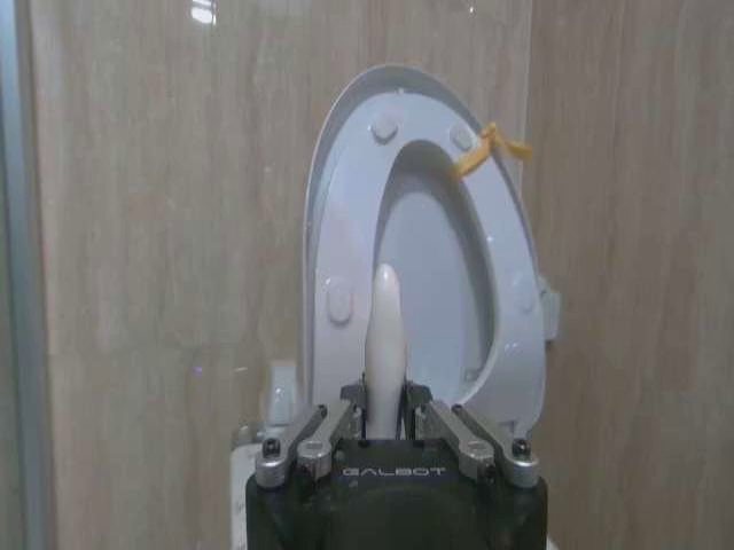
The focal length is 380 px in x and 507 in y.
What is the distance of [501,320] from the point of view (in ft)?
1.658

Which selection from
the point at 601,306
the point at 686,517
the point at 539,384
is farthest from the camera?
the point at 601,306

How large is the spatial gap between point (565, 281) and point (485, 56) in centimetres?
46.5

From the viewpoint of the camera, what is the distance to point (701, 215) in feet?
2.080

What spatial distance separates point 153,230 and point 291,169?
28.8cm

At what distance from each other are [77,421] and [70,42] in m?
0.517

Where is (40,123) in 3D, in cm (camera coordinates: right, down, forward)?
(-56.1, -20.5, 63.4)

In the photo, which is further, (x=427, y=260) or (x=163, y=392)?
(x=163, y=392)

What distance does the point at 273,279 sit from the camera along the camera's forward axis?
2.655ft

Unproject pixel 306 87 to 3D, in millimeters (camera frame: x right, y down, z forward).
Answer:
(-136, -319, 808)

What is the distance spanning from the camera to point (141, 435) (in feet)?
2.412

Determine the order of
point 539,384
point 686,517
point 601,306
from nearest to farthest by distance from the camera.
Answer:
1. point 539,384
2. point 686,517
3. point 601,306

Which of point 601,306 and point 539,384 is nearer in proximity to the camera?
point 539,384

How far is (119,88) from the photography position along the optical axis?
68.9 cm

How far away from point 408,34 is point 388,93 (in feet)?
1.269

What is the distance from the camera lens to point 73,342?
0.686m

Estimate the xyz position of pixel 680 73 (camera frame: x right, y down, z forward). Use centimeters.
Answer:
(56.5, -28.4, 66.5)

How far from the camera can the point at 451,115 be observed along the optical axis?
22.29 inches

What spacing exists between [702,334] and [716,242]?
0.118 metres

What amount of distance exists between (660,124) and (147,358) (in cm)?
104.4

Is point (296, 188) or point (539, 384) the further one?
point (296, 188)

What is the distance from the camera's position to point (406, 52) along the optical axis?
2.880ft

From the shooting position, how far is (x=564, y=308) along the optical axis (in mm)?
895
